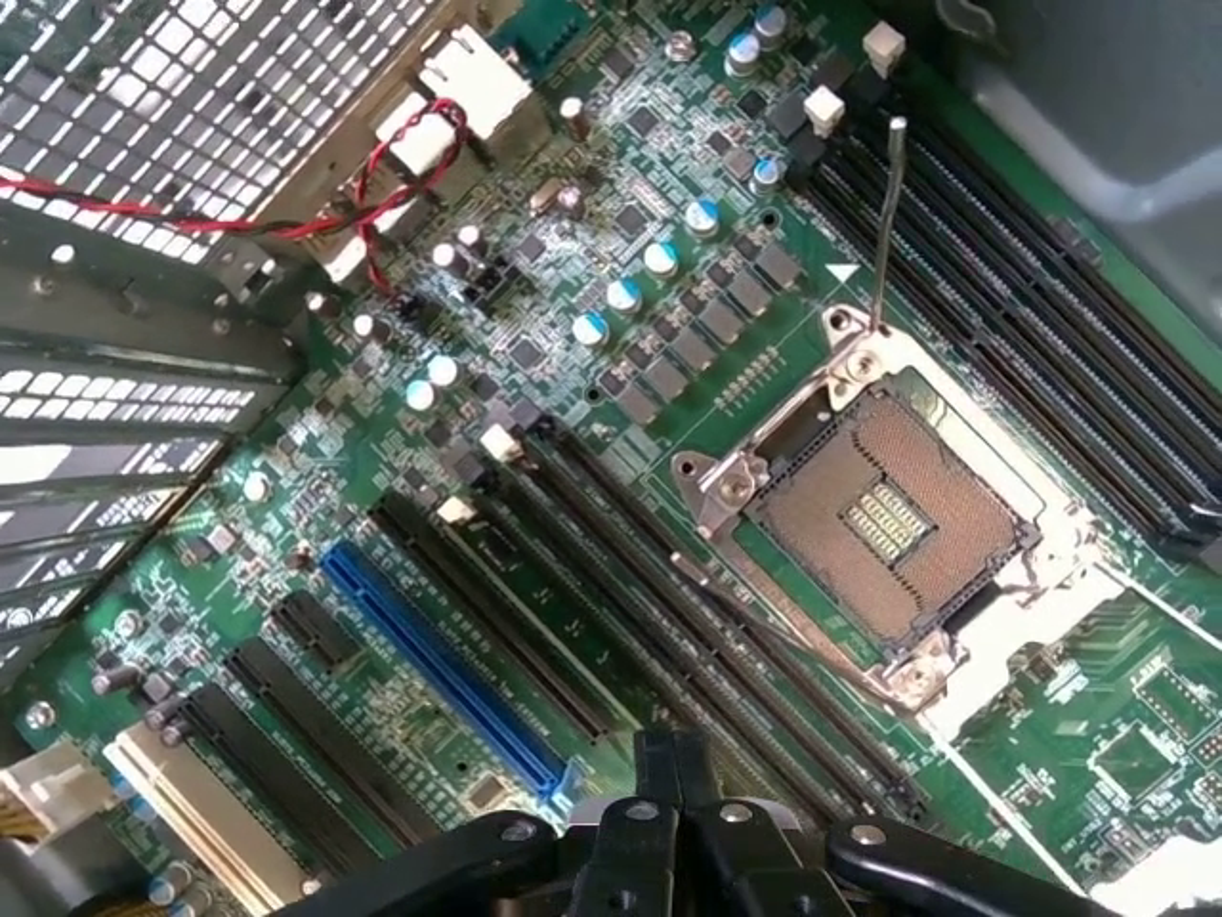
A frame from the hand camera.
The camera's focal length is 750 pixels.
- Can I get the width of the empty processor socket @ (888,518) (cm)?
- 5.9 centimeters
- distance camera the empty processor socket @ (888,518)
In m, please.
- 0.202 meters
